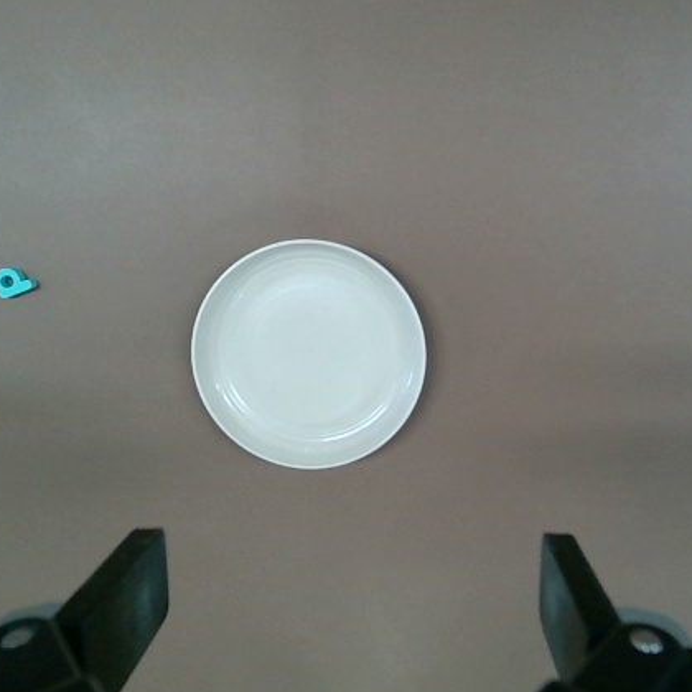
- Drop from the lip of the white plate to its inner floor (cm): 1.7
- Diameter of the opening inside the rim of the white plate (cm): 18.5
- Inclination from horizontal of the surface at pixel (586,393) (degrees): 0
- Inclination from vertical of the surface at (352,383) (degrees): 88
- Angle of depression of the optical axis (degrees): 77
